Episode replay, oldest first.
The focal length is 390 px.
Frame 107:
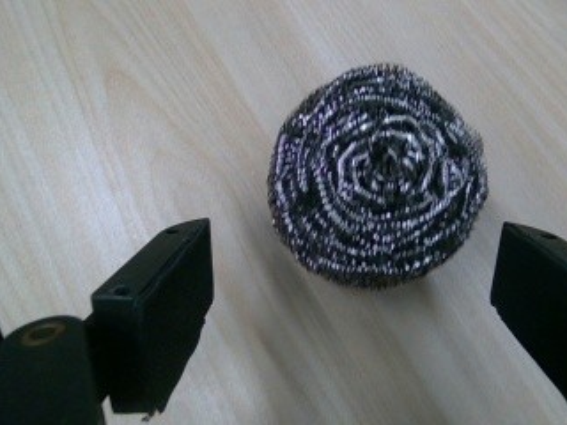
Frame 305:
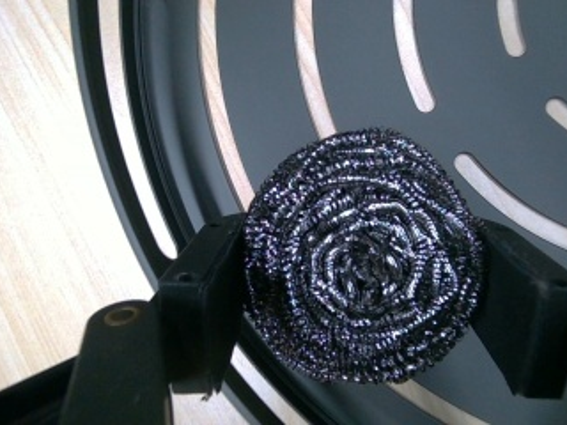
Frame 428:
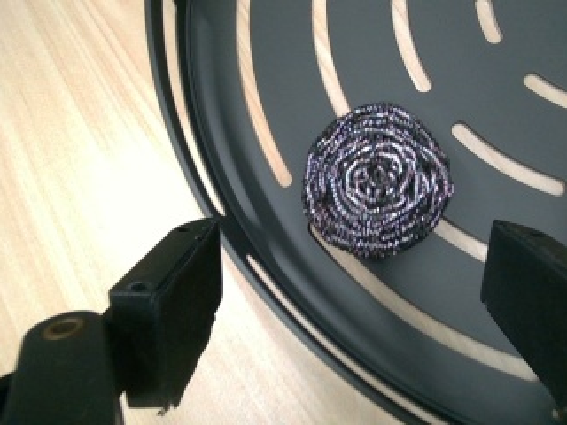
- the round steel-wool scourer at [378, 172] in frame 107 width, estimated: 56 mm.
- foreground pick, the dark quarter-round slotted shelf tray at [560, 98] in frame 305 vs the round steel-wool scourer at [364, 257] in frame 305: The round steel-wool scourer.
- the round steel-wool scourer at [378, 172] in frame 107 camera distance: 94 mm.
